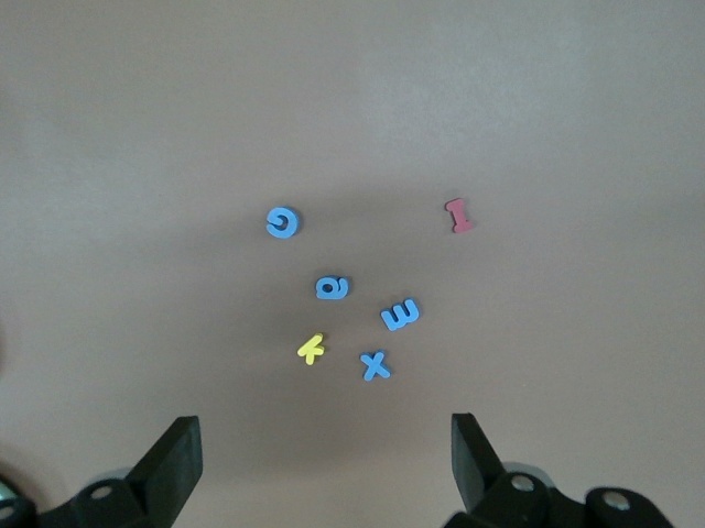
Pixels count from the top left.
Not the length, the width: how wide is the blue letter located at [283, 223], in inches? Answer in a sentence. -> For the blue letter located at [283, 223], the width is 1.2 inches.
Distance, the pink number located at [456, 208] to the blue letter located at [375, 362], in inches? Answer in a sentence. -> The segment joining the pink number located at [456, 208] and the blue letter located at [375, 362] has a length of 7.4 inches.
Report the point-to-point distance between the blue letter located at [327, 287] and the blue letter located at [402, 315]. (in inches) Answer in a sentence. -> Between the blue letter located at [327, 287] and the blue letter located at [402, 315], the distance is 3.3 inches.
